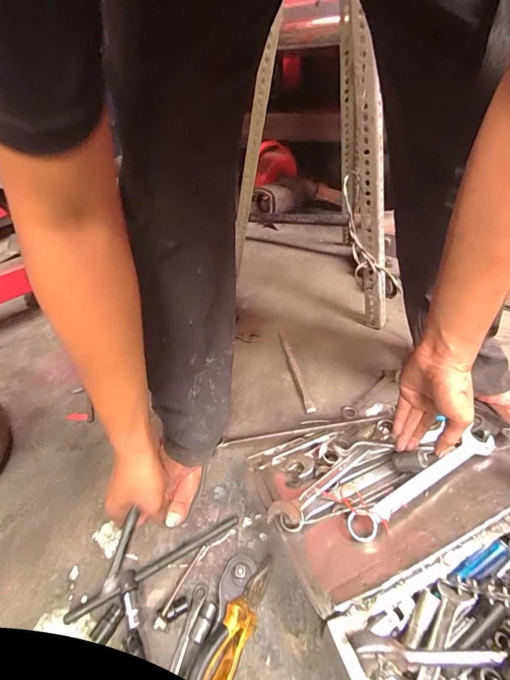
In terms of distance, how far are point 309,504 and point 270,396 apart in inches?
10.58

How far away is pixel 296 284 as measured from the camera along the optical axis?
3.333ft

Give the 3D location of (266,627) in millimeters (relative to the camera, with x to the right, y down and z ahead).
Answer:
(15, 367, 429)

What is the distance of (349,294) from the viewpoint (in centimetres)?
94.7

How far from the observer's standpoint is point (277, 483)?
52.4cm

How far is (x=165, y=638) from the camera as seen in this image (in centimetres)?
42.7

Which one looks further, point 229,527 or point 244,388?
point 244,388

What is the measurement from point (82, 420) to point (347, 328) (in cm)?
63.9

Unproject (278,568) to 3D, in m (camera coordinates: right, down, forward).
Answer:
(0.034, 0.326, 0.481)

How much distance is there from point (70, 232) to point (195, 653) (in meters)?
0.498

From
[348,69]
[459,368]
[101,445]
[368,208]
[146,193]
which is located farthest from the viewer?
[348,69]

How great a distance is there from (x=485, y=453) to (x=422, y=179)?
42.6cm

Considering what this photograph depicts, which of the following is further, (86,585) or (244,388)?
(244,388)

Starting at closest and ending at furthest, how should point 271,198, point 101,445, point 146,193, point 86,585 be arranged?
point 146,193, point 86,585, point 101,445, point 271,198

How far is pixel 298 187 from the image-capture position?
1.399 m

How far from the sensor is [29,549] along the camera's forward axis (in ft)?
1.687

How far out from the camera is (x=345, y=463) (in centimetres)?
50.3

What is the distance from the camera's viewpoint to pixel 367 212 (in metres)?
0.713

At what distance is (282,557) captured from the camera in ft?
1.615

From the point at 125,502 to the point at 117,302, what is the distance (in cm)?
23.8

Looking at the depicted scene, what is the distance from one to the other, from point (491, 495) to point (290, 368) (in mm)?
412

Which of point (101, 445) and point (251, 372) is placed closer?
point (101, 445)

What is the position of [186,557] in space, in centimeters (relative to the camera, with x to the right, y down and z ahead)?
(-9.9, 31.7, 48.9)
